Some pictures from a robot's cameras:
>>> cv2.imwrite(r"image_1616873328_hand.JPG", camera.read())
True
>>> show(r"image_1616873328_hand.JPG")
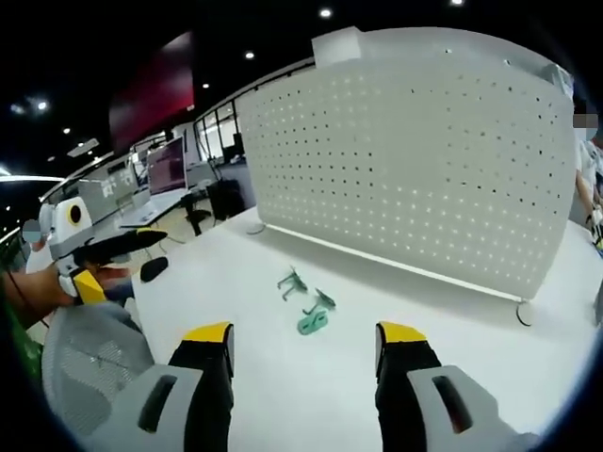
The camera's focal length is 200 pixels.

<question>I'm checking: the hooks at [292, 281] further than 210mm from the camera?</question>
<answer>Yes.</answer>
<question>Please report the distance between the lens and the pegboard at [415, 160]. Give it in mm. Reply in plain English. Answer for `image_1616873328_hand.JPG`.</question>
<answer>That's 246mm.</answer>
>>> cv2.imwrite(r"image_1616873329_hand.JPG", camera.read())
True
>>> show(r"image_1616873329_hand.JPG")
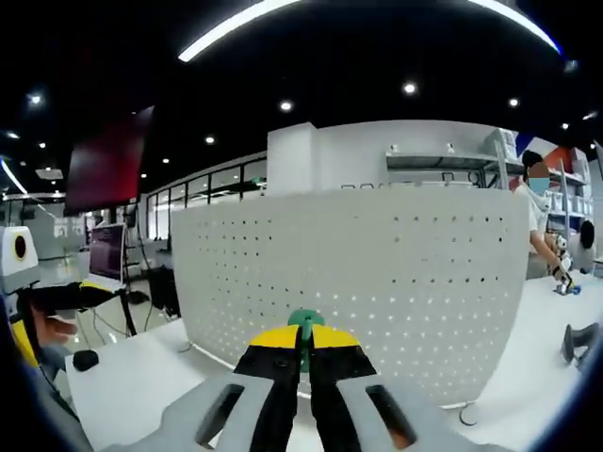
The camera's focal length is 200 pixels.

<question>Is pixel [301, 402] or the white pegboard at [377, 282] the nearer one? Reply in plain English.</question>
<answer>The nearer one is the white pegboard at [377, 282].</answer>
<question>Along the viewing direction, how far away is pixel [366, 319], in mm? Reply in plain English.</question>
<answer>The depth is 244mm.</answer>
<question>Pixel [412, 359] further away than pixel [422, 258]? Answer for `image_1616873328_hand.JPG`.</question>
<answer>No.</answer>
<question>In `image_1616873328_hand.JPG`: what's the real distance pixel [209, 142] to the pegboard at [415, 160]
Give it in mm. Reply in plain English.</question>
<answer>That's roughly 6514mm.</answer>
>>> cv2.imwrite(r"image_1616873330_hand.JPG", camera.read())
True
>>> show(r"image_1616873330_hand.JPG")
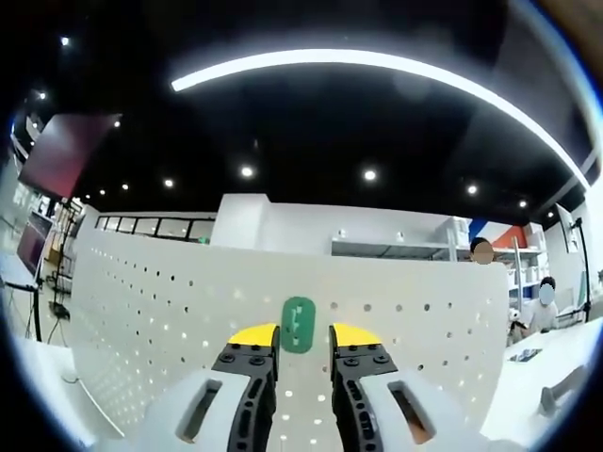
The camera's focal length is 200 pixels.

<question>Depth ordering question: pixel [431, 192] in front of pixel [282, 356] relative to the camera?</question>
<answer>No.</answer>
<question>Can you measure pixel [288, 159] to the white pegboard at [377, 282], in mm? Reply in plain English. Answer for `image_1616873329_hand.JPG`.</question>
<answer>Just about 2720mm.</answer>
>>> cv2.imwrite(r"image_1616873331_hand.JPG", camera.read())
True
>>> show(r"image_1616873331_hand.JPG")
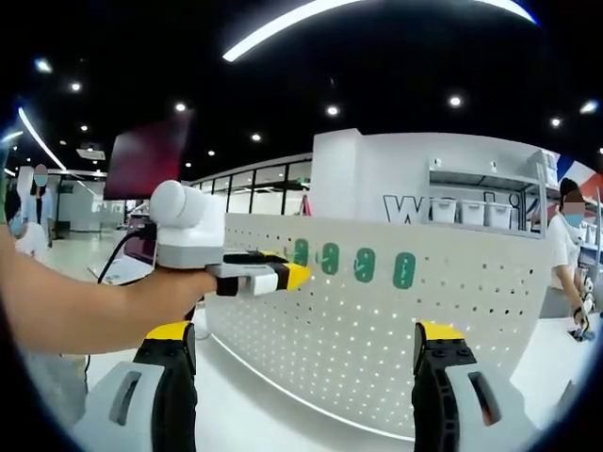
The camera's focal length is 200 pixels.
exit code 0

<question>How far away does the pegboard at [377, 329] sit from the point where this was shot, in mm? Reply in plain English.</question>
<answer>Depth: 232mm.</answer>
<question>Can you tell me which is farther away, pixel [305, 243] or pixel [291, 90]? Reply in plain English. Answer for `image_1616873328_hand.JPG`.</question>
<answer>Pixel [305, 243] is deeper.</answer>
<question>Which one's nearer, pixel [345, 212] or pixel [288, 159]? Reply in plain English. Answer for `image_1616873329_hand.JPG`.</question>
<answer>It looks like pixel [345, 212] is nearer.</answer>
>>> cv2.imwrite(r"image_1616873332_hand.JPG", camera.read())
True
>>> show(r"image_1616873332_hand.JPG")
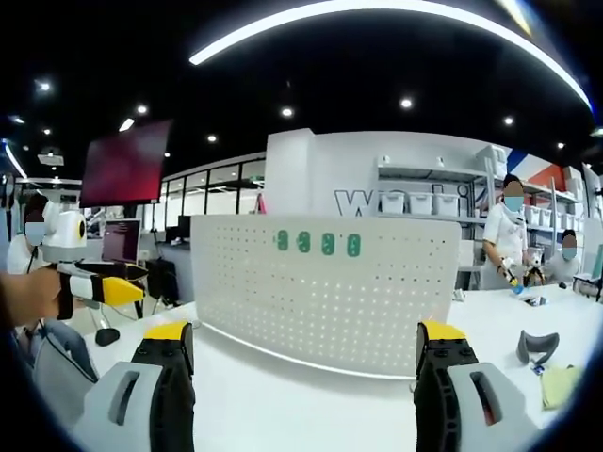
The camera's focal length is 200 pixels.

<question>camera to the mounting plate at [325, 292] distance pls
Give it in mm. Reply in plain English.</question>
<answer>About 406mm.</answer>
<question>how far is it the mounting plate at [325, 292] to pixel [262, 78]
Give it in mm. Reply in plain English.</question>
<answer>I'd say 2909mm.</answer>
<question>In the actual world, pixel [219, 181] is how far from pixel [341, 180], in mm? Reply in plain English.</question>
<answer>About 3031mm.</answer>
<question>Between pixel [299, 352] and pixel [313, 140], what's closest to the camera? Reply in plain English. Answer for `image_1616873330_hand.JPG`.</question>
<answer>It's pixel [299, 352].</answer>
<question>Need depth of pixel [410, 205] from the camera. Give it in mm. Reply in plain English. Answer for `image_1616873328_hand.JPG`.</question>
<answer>It's 284mm away.</answer>
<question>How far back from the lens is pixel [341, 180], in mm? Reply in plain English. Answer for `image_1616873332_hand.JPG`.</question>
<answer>Looks like 2813mm.</answer>
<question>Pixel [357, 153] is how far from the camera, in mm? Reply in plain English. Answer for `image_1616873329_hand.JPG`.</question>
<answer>I'd say 2567mm.</answer>
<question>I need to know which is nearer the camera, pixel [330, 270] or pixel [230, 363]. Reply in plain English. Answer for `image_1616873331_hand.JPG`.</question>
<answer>Closer: pixel [330, 270]</answer>
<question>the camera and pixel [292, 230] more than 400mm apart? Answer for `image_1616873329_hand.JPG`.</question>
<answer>No.</answer>
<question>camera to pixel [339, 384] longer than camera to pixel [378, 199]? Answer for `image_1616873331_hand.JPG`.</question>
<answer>No.</answer>
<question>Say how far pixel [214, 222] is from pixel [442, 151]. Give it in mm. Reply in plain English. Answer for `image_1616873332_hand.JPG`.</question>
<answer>Somewhere around 3089mm.</answer>
